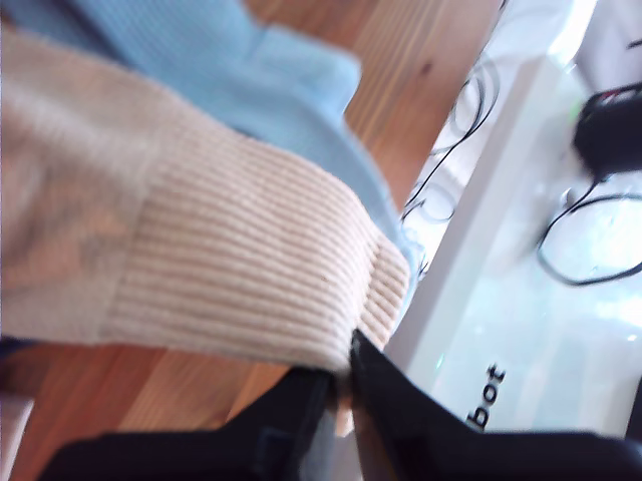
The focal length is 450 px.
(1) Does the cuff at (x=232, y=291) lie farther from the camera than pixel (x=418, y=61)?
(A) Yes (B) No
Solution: (B)
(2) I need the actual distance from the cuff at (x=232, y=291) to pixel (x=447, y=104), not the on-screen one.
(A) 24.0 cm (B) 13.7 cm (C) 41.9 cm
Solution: (A)
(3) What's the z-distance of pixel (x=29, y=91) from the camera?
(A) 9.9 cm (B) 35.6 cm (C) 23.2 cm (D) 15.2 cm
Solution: (A)
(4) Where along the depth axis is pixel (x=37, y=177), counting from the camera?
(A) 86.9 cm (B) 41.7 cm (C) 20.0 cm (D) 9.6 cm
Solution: (D)
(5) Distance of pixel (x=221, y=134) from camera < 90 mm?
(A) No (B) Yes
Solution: (A)
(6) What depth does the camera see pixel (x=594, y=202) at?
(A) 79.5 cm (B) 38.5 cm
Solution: (B)
